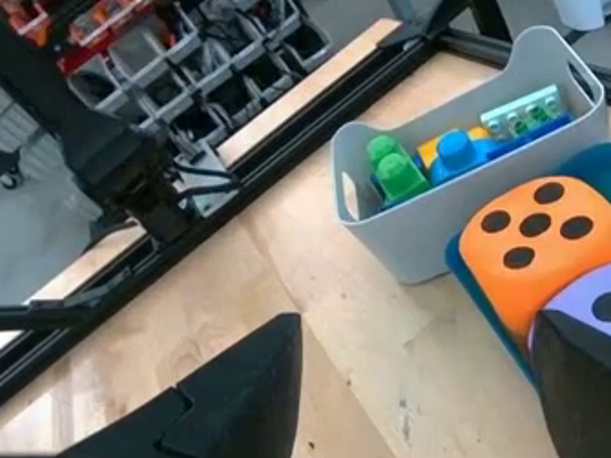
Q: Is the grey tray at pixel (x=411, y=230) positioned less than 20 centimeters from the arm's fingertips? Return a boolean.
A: False
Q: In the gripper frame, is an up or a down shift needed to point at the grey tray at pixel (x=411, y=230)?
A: Down
